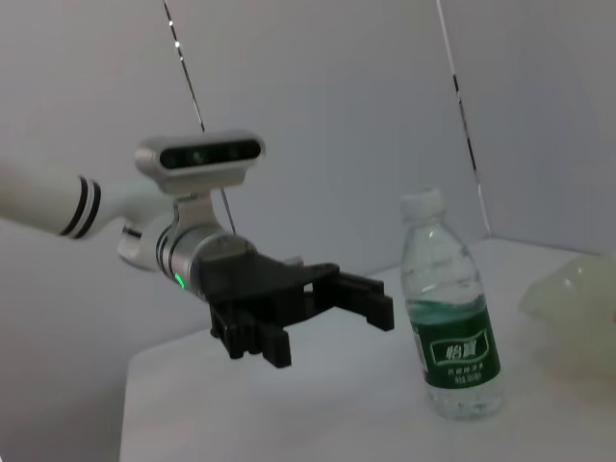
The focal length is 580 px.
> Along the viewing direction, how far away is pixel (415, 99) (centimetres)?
90.3
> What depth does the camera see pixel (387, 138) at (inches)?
35.5
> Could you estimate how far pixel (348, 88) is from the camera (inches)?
34.5
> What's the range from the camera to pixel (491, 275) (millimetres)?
752
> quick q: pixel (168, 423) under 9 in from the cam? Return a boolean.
false
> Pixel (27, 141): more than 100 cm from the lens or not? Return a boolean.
false
